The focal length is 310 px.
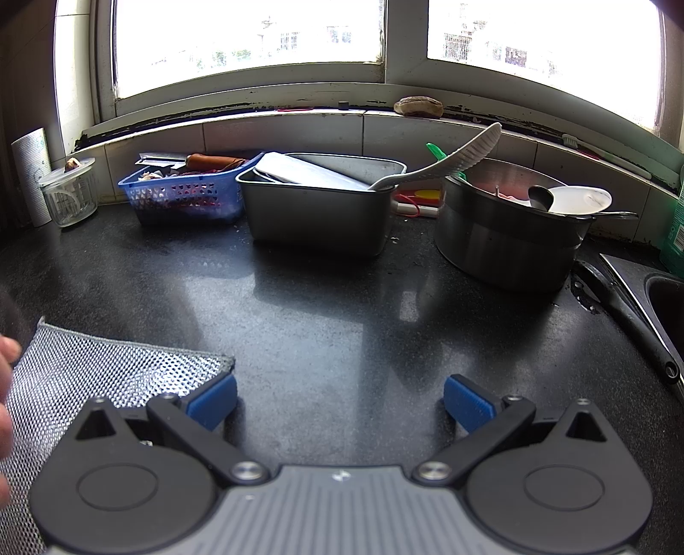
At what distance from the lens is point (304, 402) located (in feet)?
0.494

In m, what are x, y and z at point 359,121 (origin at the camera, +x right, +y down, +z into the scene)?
(0.025, -0.193, 0.307)

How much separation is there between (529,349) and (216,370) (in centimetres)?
18.6

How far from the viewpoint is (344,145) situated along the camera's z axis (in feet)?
1.069

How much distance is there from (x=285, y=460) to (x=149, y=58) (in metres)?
0.630

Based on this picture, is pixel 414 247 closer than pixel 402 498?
No

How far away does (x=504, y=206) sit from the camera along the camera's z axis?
0.185m

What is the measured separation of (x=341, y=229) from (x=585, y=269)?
0.221 m

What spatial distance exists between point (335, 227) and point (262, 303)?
7.8 cm

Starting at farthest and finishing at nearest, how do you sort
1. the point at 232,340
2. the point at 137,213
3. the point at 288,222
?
1. the point at 137,213
2. the point at 288,222
3. the point at 232,340

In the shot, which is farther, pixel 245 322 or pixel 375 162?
pixel 375 162

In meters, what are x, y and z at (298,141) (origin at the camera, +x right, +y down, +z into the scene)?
(-0.043, -0.180, 0.331)

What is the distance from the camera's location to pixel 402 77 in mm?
317

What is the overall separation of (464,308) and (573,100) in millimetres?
359

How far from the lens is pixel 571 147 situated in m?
0.293

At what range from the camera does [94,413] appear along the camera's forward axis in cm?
6.7

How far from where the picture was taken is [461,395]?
0.113 m

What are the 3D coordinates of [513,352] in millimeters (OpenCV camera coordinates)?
(109, 32, 174)

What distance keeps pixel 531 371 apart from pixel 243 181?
244mm

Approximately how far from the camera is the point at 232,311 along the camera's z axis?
0.671 ft

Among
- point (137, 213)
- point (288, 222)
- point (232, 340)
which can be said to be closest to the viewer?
point (232, 340)

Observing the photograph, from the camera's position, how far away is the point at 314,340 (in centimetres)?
18.4

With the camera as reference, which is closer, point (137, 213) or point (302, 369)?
point (302, 369)
